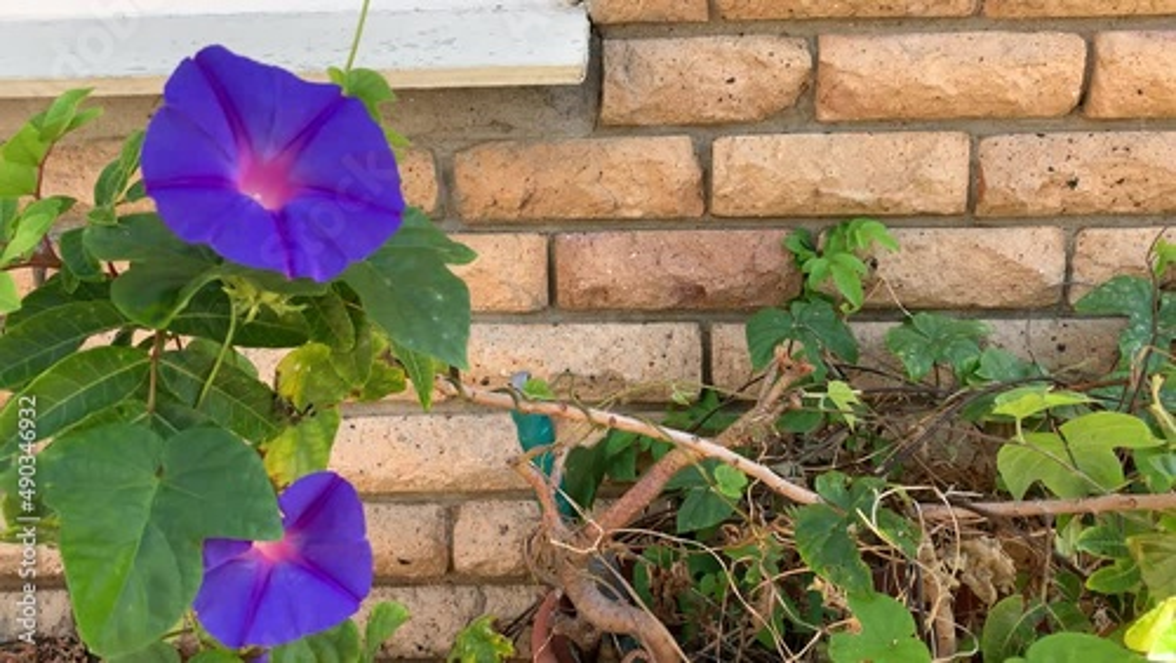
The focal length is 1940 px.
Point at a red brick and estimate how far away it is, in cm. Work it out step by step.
Location: (949, 76)
Edge pixels: (817, 78), (1083, 71)
Size in the image = sqrt((1083 - 817)**2 + (78 - 71)**2) = 266 px
Real size ~ 19.7 cm
Distance = focal length * real size / size in the image = 1940 * 19.7 / 266 = 143.7 cm
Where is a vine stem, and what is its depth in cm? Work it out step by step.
Location: (640, 429)
Edge pixels: (438, 382), (819, 499)
Size in the image = sqrt((819 - 438)**2 + (499 - 382)**2) = 399 px
Real size ~ 24.5 cm
Distance = focal length * real size / size in the image = 1940 * 24.5 / 399 = 119.1 cm
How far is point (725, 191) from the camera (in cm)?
147.2
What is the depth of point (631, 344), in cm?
151.3
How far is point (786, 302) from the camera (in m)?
1.50
